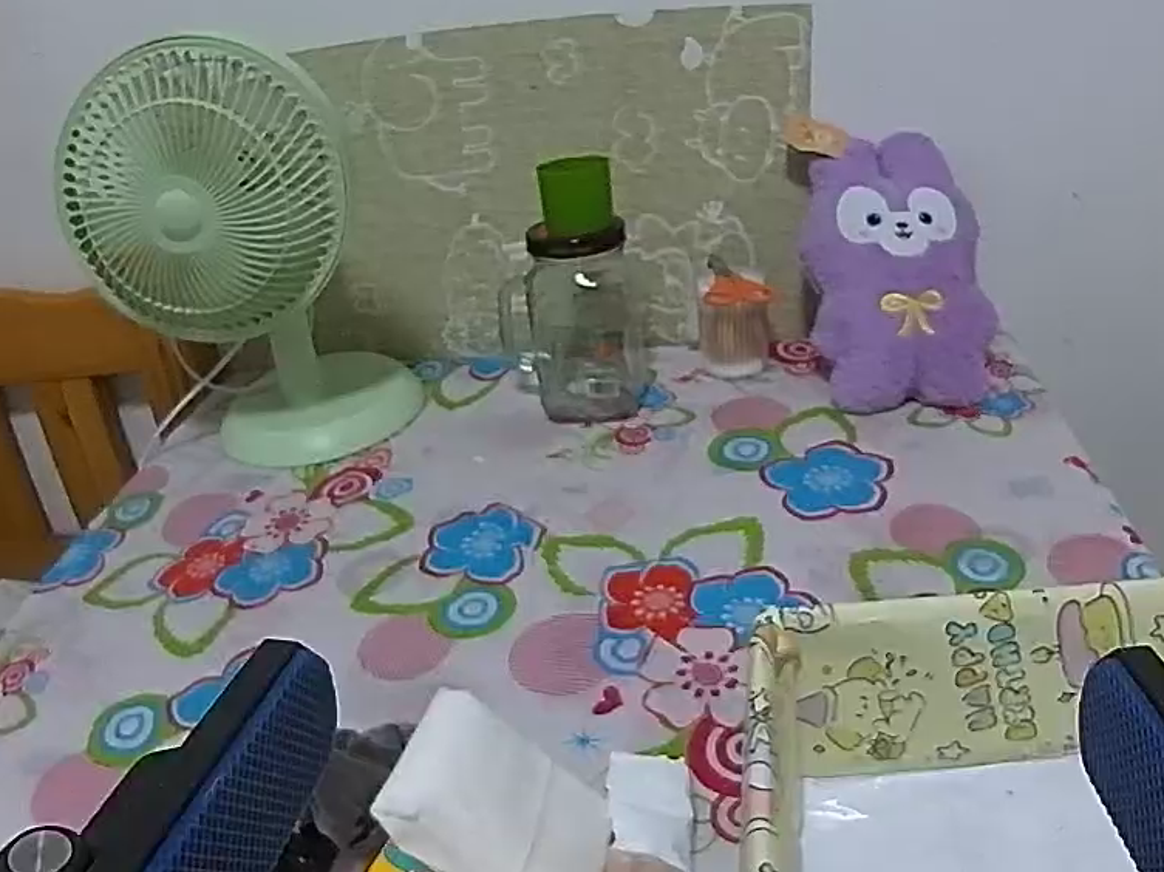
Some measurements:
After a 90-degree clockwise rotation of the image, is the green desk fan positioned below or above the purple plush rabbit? Above
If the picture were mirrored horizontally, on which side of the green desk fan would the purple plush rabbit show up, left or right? Left
